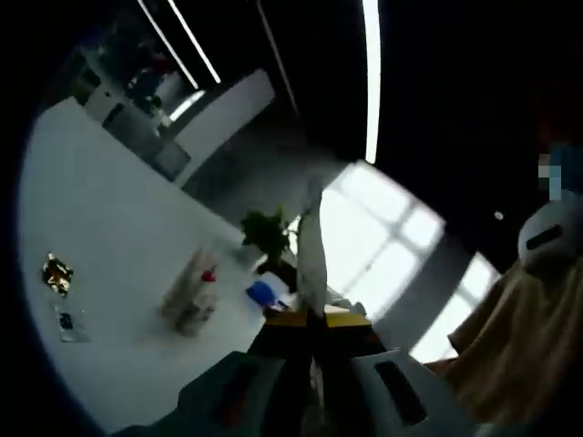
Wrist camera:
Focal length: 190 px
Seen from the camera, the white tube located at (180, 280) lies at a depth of 29 centimeters.
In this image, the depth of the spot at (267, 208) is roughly 274 centimeters.
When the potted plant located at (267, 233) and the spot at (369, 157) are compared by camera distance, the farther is the spot at (369, 157).
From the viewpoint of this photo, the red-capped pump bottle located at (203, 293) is 30 centimeters away.
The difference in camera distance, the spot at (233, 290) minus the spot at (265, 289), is -10 centimeters.
